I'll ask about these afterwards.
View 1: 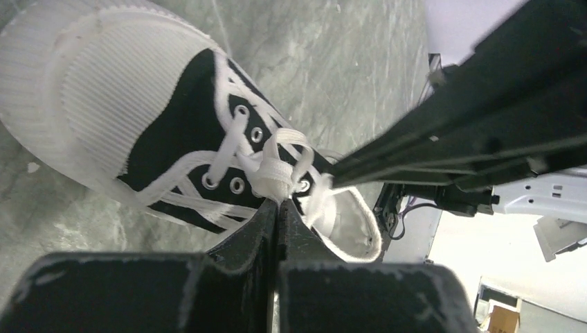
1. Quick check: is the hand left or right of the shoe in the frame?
right
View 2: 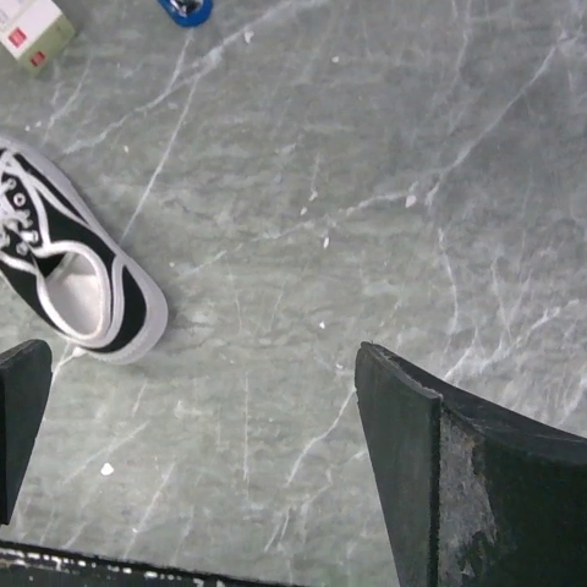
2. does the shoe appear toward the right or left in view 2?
left
